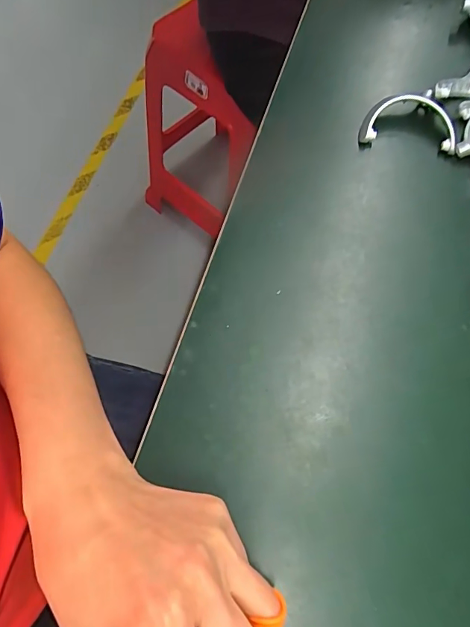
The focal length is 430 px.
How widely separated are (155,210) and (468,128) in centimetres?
98.2

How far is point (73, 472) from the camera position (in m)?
0.203

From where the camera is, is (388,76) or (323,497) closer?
(323,497)

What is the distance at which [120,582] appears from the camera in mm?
162

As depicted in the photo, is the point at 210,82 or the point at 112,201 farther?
the point at 112,201

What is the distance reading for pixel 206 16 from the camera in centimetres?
72.1

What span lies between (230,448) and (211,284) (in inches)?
4.08

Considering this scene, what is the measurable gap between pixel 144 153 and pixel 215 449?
1.096 metres

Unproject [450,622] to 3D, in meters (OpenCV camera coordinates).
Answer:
(0.108, 0.156, 0.218)

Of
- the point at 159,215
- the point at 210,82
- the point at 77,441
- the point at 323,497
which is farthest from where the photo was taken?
the point at 159,215

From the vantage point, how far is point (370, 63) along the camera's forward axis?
1.425 feet

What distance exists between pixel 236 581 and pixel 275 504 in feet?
0.186

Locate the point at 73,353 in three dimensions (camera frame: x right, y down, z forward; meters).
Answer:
(-0.099, 0.025, 0.266)

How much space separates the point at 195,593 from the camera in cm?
16.3

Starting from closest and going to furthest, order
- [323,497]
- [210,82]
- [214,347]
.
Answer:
[323,497] < [214,347] < [210,82]

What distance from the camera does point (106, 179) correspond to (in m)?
1.268

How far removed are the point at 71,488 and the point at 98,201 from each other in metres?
1.233

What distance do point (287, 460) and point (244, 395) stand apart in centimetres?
4.4

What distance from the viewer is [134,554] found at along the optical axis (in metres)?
0.170

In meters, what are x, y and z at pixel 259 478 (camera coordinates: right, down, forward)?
(0.014, 0.092, 0.242)

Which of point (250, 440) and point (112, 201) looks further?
point (112, 201)

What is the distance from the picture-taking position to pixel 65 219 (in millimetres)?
1191

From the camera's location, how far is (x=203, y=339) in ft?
0.879
